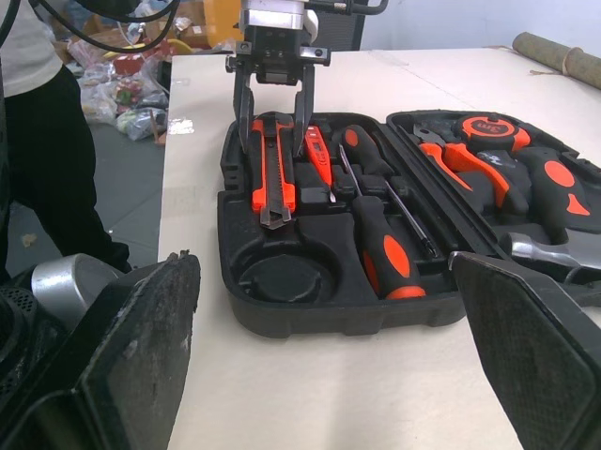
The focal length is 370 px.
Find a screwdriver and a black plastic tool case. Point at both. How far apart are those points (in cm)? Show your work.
Screwdriver: at (392, 274), depth ≈ 19.3 cm
Black plastic tool case: at (295, 278), depth ≈ 20.0 cm
Gap in the image plane ≈ 5.1 cm
Depth gap = 20.0 − 19.3 = 0.7 cm
Distance = √(gap in the image plane² + depth gap²) = √(5.1² + 0.7²) = 5.1 cm
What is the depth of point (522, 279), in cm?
7.0
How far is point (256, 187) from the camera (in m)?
0.250
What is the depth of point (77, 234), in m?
0.893
